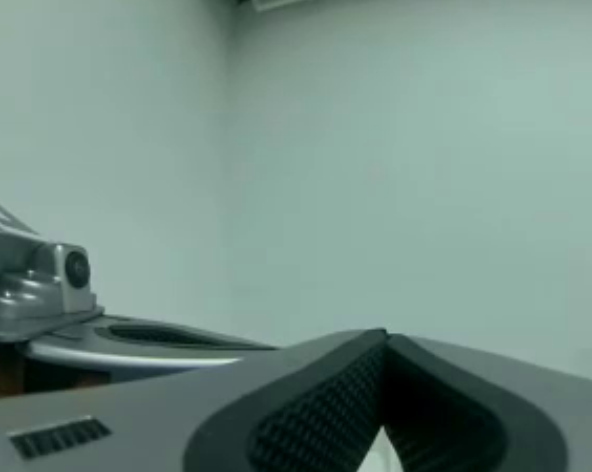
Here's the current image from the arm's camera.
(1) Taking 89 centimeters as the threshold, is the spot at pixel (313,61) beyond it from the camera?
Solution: yes
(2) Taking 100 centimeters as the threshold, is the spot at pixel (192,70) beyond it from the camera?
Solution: yes
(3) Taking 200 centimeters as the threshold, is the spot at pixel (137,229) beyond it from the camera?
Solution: no
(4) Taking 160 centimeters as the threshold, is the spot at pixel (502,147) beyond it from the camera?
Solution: no
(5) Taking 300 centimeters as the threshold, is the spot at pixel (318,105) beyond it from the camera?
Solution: no
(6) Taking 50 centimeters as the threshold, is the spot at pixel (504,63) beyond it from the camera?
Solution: yes
